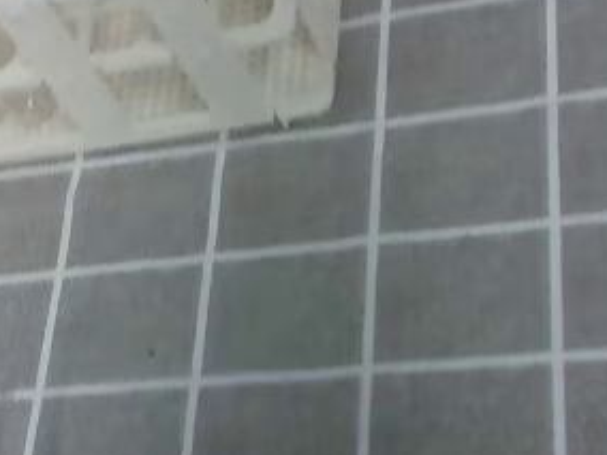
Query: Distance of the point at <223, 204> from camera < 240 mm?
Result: No.
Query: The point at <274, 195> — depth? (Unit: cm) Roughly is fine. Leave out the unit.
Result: 37
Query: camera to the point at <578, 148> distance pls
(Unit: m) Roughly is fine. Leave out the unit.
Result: 0.35
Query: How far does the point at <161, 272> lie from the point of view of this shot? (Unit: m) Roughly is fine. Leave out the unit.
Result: 0.37
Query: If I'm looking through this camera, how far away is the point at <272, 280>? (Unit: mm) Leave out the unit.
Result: 358
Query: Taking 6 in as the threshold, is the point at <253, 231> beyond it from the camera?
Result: Yes.
